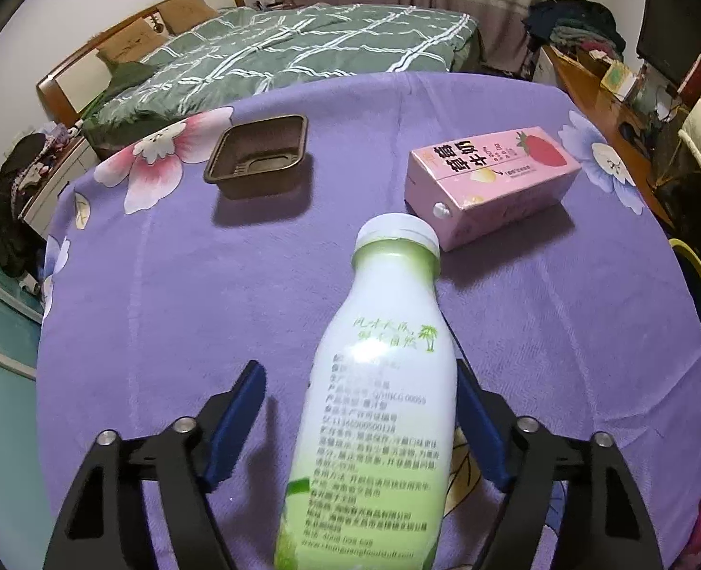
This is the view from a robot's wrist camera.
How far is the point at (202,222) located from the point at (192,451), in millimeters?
162 millimeters
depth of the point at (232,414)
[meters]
0.08 meters
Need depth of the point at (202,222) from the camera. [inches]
7 inches
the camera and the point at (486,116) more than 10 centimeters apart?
yes
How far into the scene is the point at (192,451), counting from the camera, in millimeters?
62 millimeters
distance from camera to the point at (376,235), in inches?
5 inches
